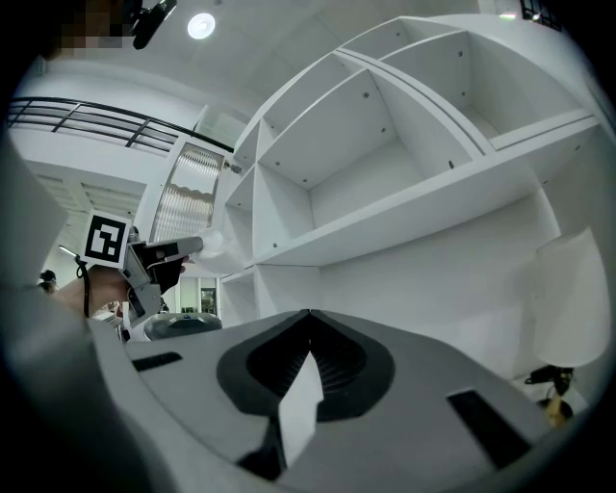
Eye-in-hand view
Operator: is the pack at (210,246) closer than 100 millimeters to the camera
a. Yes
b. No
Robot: b
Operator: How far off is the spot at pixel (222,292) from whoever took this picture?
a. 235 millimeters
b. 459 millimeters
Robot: b
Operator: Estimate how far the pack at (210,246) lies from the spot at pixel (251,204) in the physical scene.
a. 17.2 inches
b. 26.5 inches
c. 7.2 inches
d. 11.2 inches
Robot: a
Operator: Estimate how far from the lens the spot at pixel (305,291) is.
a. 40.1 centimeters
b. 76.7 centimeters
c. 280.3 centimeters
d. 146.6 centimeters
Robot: a
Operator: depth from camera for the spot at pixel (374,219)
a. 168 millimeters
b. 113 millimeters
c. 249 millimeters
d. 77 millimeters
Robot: a
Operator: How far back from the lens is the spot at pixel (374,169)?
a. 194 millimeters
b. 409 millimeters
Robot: b
